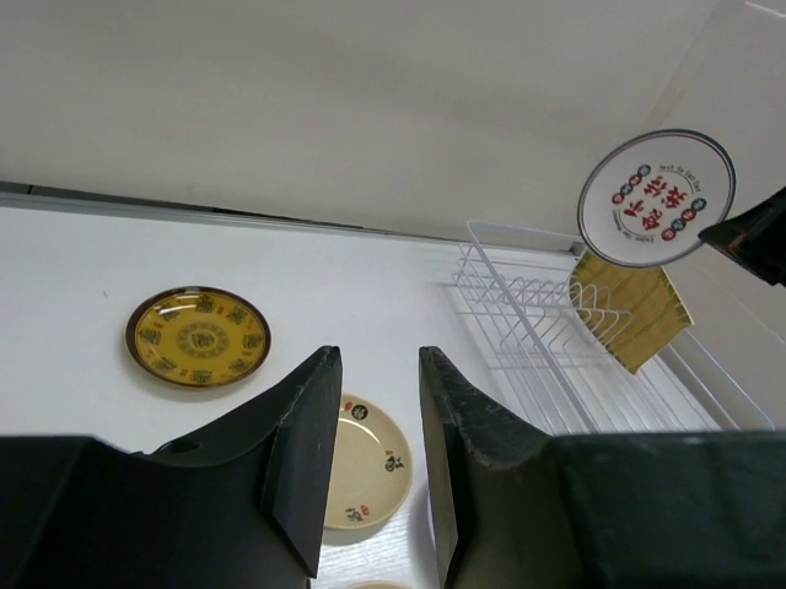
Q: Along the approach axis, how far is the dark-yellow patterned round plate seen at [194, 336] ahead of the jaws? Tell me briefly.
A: 8.4 inches more.
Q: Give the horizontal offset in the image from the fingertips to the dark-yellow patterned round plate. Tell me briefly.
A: Roughly 8.3 inches left.
